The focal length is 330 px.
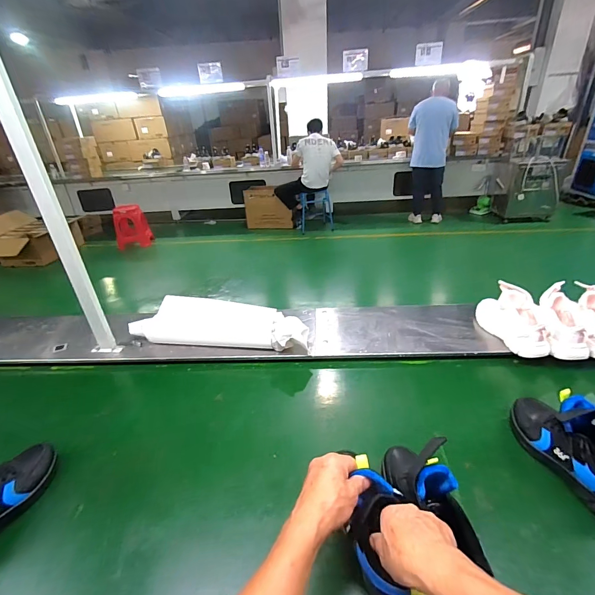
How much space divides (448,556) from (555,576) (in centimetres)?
31.0

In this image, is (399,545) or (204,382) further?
(204,382)

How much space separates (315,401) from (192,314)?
0.49 meters

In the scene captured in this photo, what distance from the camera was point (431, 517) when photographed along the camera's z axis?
394mm

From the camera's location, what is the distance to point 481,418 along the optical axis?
71.4 centimetres

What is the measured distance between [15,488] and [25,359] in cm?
51.9

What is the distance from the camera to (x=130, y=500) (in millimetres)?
604

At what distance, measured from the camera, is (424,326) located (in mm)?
967

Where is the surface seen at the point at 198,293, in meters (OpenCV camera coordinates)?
(-0.858, -0.034, 2.849)

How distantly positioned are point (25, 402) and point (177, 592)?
71.7 cm

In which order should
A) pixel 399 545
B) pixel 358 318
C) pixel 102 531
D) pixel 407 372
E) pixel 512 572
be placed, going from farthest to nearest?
1. pixel 358 318
2. pixel 407 372
3. pixel 102 531
4. pixel 512 572
5. pixel 399 545

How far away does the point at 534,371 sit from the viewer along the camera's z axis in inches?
34.21

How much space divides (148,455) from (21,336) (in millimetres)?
662

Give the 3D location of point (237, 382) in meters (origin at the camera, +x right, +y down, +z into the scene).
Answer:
(-0.155, 0.217, 0.840)

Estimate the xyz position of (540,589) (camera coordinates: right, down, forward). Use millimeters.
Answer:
(347, 417, 468)

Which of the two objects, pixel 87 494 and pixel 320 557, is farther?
pixel 87 494

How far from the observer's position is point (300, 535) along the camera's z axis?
35.7cm

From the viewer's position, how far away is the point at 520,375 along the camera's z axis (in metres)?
0.88

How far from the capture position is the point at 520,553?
50.7cm

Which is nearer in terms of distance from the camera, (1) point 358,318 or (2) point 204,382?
(2) point 204,382

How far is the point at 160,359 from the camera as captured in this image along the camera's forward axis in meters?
0.95

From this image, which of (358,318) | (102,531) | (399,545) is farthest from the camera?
(358,318)

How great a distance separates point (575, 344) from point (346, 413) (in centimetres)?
58.9
